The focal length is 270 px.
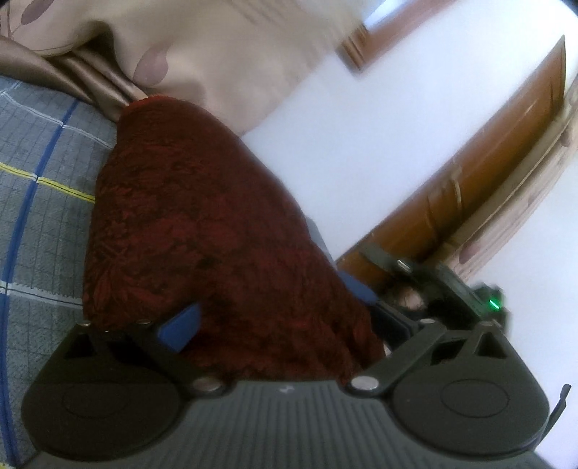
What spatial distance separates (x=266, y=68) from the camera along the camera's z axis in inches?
14.59

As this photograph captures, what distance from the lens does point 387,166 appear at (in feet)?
2.23

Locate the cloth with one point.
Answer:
[201, 231]

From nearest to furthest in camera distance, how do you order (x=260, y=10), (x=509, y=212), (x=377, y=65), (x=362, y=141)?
(x=260, y=10) < (x=377, y=65) < (x=362, y=141) < (x=509, y=212)

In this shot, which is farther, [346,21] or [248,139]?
[248,139]

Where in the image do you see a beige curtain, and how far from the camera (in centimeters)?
(201,47), 30.1 centimeters

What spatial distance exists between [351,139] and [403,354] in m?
0.57

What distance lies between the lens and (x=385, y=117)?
0.55 metres

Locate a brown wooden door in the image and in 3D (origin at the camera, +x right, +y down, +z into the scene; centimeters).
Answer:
(488, 162), at (82.9, -31.9, 85.6)

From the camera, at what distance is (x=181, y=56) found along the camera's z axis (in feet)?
0.96

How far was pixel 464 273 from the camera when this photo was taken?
113.4 centimetres

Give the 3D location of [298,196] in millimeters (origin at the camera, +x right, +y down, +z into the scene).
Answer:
(27, -105, 640)

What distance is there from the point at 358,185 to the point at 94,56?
0.65m

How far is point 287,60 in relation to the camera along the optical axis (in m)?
0.37

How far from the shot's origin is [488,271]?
3.826 feet

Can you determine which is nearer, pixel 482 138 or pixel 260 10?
pixel 260 10

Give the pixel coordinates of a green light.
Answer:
[493, 304]

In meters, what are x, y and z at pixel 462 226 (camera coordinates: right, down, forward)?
(0.832, -0.067, 1.095)

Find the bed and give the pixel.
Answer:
(39,187)

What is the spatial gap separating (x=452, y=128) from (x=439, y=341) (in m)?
0.82

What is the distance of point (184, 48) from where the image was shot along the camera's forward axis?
28.3 cm
